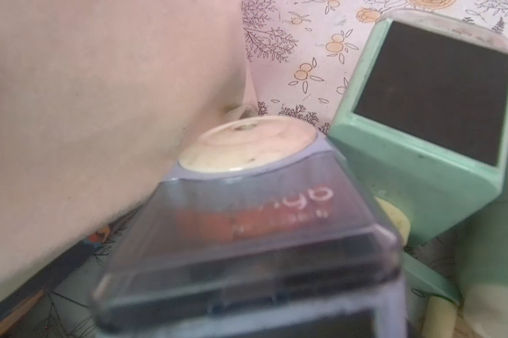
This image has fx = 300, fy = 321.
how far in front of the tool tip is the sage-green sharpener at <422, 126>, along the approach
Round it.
Roughly 3 centimeters.
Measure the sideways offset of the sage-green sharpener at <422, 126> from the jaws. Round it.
5 centimeters right.
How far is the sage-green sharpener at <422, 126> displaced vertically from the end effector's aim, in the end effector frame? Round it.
5 centimeters up.
